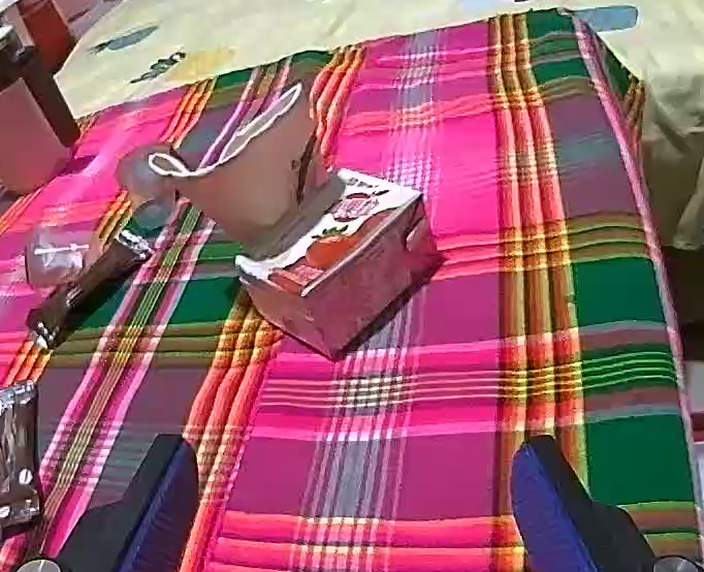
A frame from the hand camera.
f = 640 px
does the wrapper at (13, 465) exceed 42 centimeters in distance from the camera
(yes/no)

no

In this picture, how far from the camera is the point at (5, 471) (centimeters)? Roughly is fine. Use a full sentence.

From the viewpoint of this photo, the point at (5, 471) is 26 centimeters away.

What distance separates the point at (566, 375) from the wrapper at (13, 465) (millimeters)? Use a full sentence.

Measured point to point, the point at (566, 375) and the wrapper at (13, 465) are 239 millimeters apart.

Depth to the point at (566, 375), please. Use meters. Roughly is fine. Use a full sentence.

From where the picture was taken, the point at (566, 375) is about 0.22 meters away.

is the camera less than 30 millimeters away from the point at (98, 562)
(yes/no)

no

